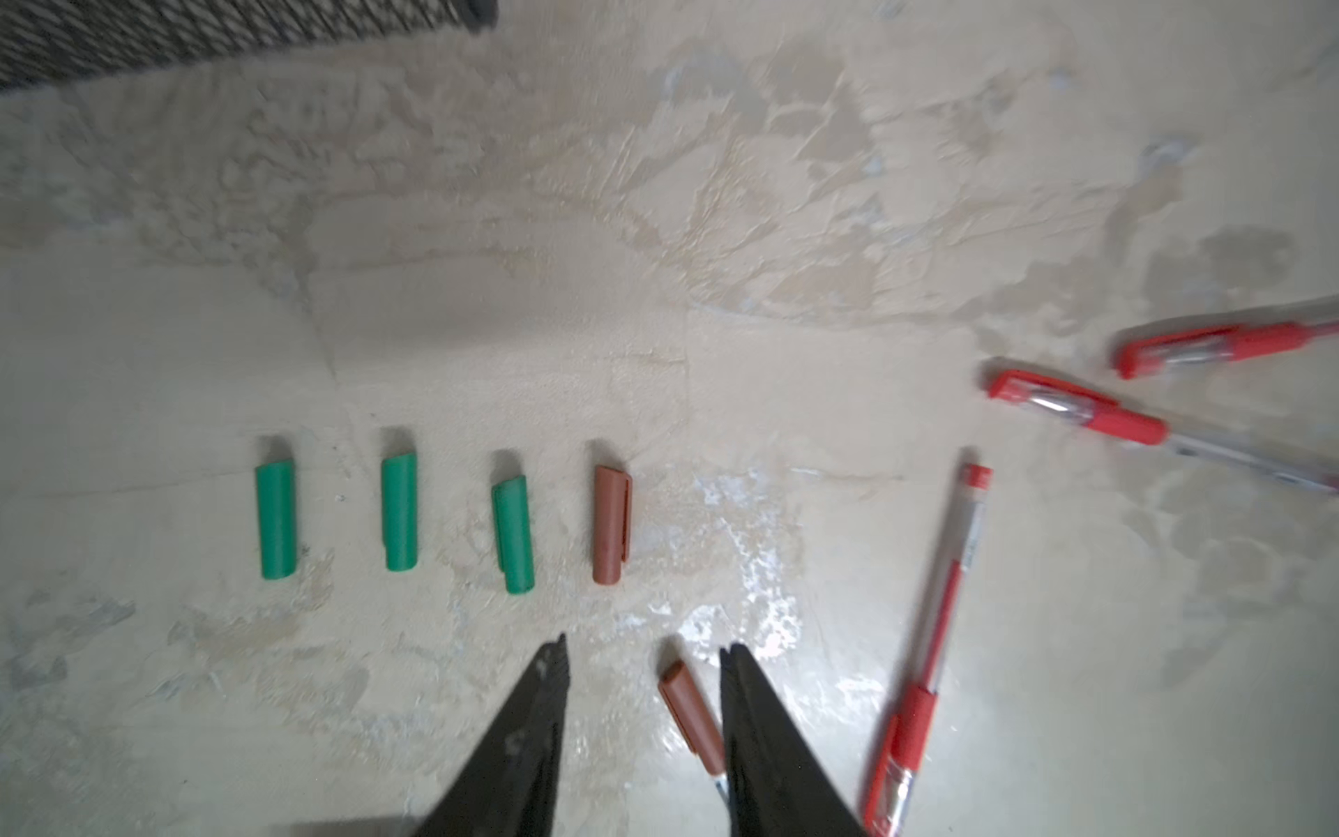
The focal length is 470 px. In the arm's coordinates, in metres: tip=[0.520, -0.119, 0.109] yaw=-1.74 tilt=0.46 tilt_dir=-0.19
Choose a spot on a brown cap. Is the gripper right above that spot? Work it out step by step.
Brown cap: at (611, 480)
Going straight down, the gripper lands at: (645, 541)
Error right in the image ≈ -0.013 m
Error up in the image ≈ 0.023 m
Image right, in the arm's axes = (cos(yaw), sin(yaw)) = (cos(-1.74), sin(-1.74)) = (-0.168, -0.986)
Image up, in the arm's axes = (-sin(yaw), cos(yaw)) = (0.986, -0.168)
Move = error right × image right + error up × image up = -0.013 × (-0.168, -0.986) + 0.023 × (0.986, -0.168) = (0.025, 0.009) m
New position = tip + move = (0.520, -0.119) + (0.025, 0.009) = (0.545, -0.110) m
Length of the move = √(0.025² + 0.009²) = 0.027 m
Lined up (within 0.02 m)? 0.027 ≥ 0.02, so no
